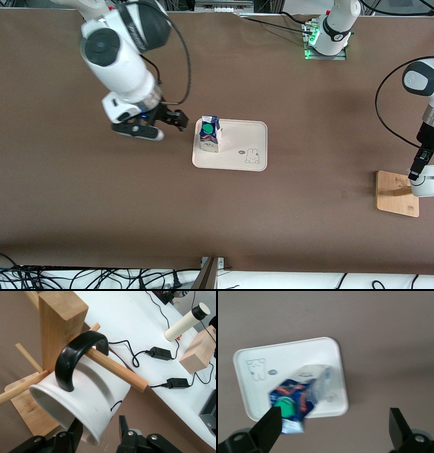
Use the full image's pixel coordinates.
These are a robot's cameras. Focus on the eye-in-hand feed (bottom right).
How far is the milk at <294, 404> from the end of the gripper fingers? Roughly 164 mm.
